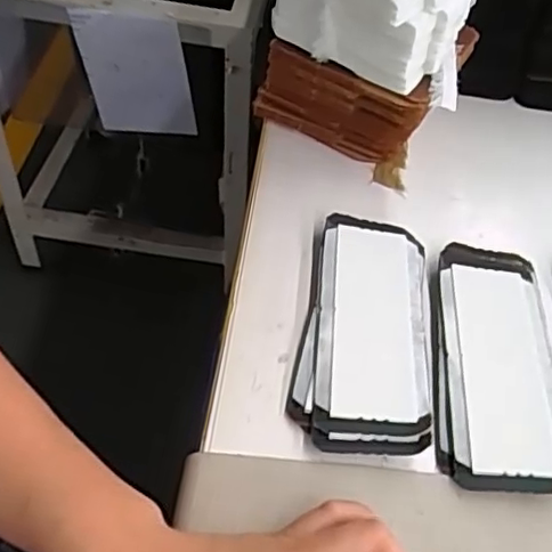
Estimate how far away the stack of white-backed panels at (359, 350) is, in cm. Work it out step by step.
Edges: (359, 219), (359, 454)
True size ~ 15.7 cm
Size in pixels = 454 - 219 = 235 px
Focal length ~ 670 px
Depth = focal length * true size / size in pixels = 670 * 15.7 / 235 = 44.8 cm
